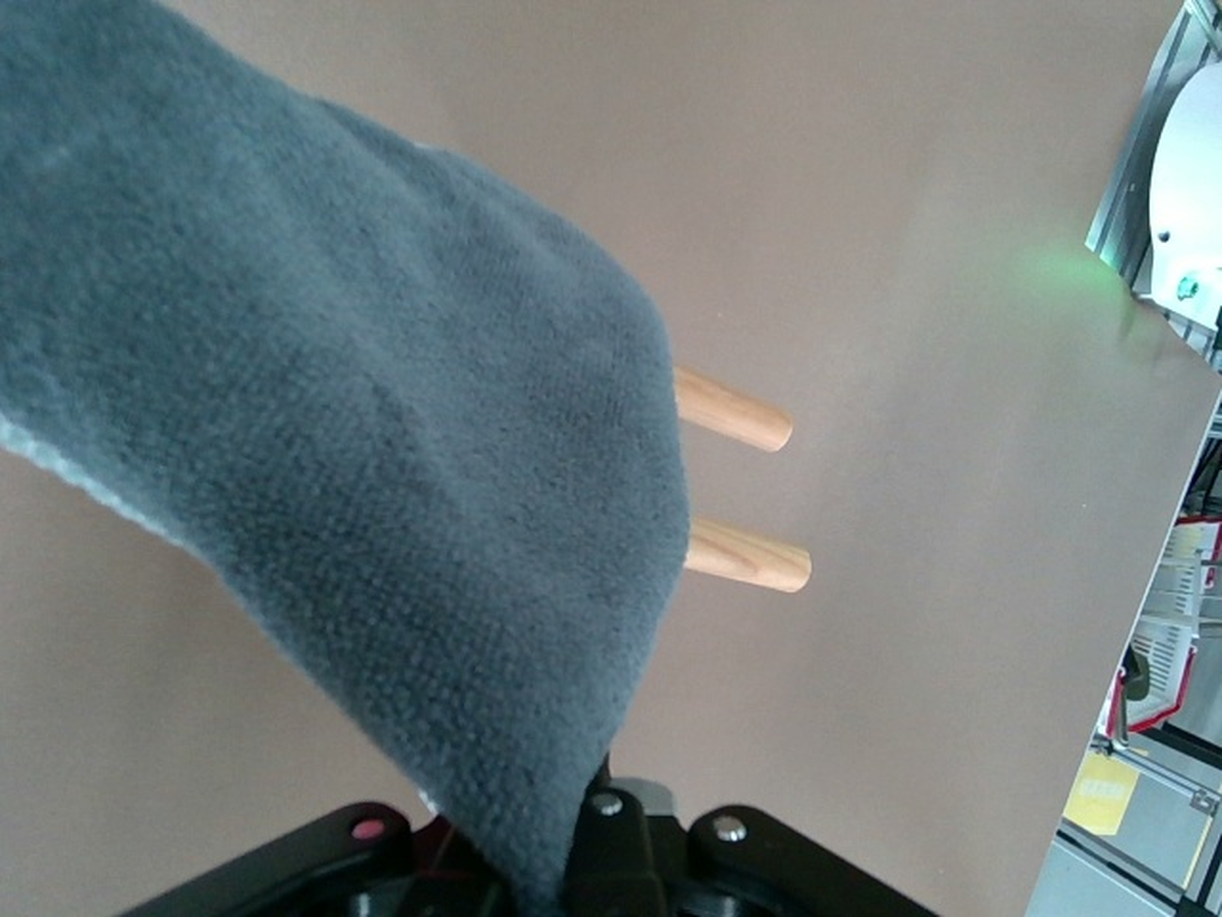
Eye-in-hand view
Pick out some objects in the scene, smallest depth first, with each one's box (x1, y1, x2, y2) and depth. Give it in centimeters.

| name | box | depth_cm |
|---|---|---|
| wooden peg | [685, 518, 811, 592] | 20.2 |
| wooden peg | [674, 367, 792, 451] | 22.3 |

